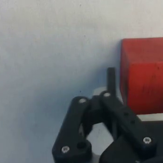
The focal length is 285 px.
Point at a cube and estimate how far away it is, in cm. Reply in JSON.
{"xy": [153, 75], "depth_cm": 21.5}
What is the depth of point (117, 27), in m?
0.250
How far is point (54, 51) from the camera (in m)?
0.257
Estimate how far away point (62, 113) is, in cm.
29.6
